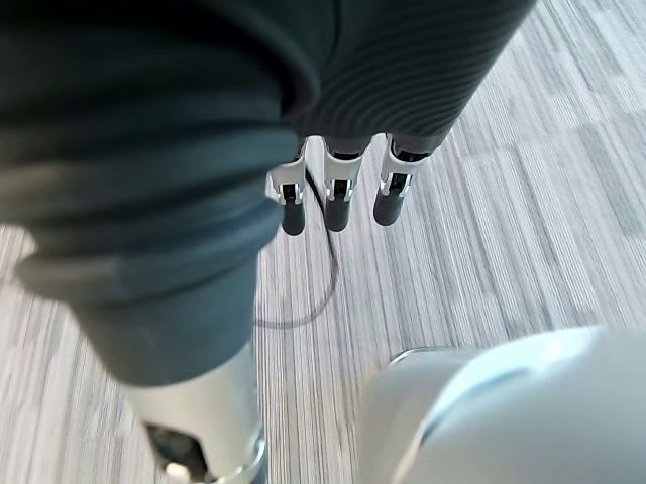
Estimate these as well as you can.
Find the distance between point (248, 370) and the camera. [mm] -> ~78 mm
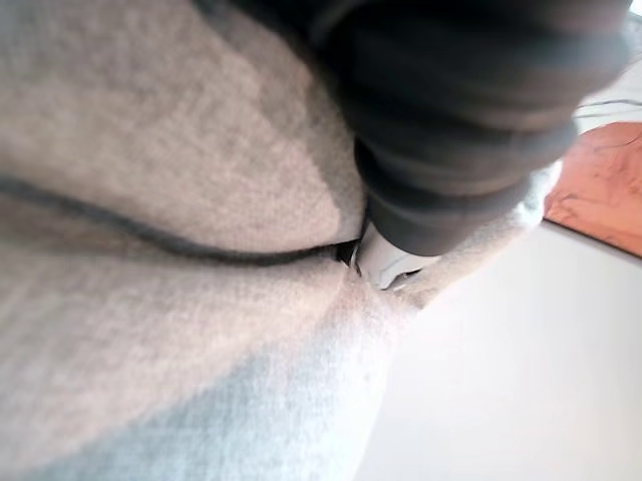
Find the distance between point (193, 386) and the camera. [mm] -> ~68 mm
